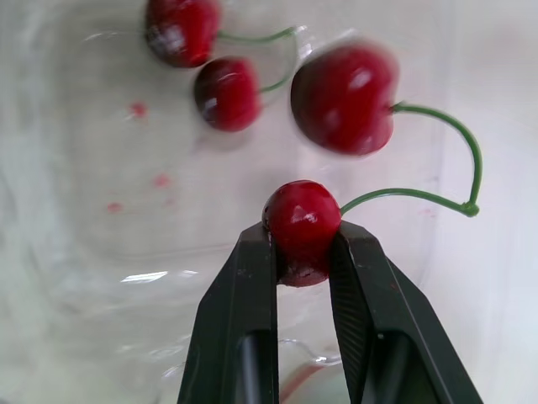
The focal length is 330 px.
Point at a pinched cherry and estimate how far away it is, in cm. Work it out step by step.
Position in the image: (303, 223)
Opposite edges: (293, 181), (318, 283)
Apparent span = √((318 − 293)² + (283 − 181)²) = 105 px
True span ≈ 2.9 cm
Distance = focal length × true span / apparent span = 330 × 2.9 / 105 = 9.1 cm
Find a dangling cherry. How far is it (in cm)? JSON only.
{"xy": [343, 99], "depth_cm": 8.6}
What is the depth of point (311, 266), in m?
0.088
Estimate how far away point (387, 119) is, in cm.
9.7
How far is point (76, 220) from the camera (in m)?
0.144
